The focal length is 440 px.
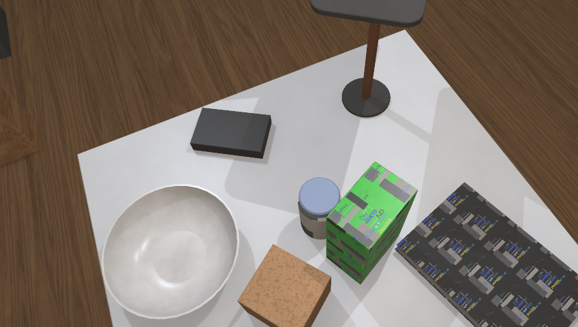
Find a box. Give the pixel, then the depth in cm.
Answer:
[367, 221], 49.8 cm

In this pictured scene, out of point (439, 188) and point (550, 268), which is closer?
point (550, 268)

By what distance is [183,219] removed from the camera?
68.3cm

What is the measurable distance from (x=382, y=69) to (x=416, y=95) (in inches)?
3.30

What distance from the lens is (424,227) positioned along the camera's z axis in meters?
0.633

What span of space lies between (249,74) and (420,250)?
4.888 ft

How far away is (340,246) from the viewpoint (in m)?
0.550

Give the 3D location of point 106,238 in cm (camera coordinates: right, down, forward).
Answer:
(-26.4, 10.9, 63.2)

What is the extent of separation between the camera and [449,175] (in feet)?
2.274

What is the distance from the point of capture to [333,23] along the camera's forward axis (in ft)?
6.820

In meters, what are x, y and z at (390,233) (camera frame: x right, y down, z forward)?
(0.126, 0.087, 0.543)

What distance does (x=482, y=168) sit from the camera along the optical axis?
2.278ft

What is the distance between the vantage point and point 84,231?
1650 millimetres

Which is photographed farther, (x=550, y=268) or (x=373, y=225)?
(x=550, y=268)

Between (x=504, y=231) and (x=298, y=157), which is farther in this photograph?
(x=298, y=157)

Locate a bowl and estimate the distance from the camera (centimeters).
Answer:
(170, 251), 66.2 centimeters

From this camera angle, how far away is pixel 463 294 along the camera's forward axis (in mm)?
584

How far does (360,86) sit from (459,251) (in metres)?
0.333

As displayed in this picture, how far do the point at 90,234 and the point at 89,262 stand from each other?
0.112m

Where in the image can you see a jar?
(317, 205)
